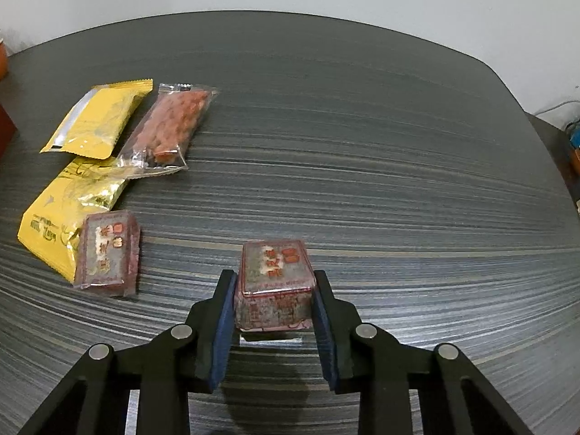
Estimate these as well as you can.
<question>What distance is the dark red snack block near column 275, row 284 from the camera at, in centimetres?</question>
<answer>10.1 cm</answer>
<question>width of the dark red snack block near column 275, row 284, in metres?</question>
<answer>0.029 m</answer>
